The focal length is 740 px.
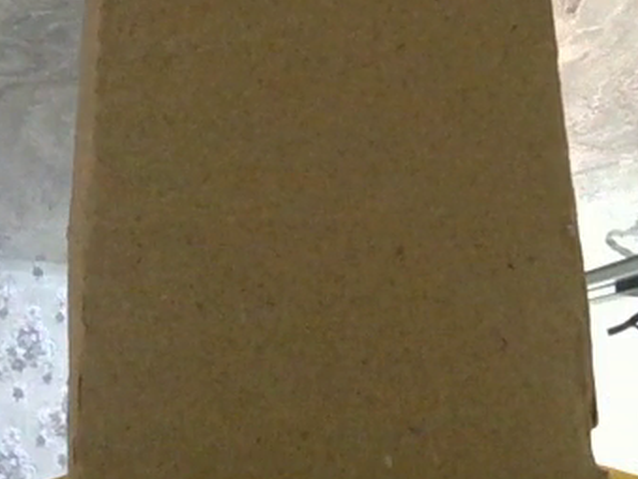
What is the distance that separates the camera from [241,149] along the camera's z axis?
2.86 inches

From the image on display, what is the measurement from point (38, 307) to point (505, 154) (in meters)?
0.81

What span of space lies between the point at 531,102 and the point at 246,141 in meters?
0.03

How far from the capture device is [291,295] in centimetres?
7.2

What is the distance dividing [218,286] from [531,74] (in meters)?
0.04

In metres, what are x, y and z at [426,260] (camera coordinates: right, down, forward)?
(0.011, 0.002, 0.072)

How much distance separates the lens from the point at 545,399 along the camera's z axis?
7.0 centimetres

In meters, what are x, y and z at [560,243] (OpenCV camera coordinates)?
(0.024, 0.000, 0.072)

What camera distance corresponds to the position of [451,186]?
2.86 inches

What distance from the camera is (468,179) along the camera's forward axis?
0.238ft

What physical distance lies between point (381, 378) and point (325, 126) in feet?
0.08

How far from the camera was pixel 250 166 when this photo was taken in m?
0.07

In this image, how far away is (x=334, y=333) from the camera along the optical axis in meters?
0.07

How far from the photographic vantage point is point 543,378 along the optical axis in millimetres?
70

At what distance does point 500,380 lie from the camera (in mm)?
71

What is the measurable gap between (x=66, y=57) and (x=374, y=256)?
218 millimetres

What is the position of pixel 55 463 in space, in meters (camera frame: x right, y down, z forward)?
(-0.277, 0.235, 0.784)
